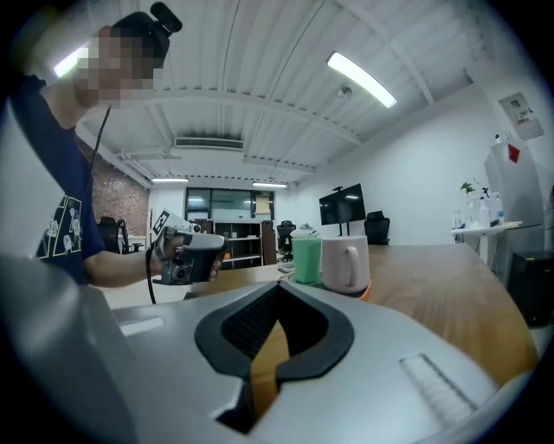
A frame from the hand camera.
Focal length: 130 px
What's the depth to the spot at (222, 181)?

Roughly 183 inches

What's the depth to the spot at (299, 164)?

Roughly 162 inches

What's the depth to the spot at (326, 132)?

Roughly 101 inches

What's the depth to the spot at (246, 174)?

Roughly 177 inches

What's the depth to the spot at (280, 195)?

Roughly 204 inches

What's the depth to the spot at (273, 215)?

Roughly 203 inches

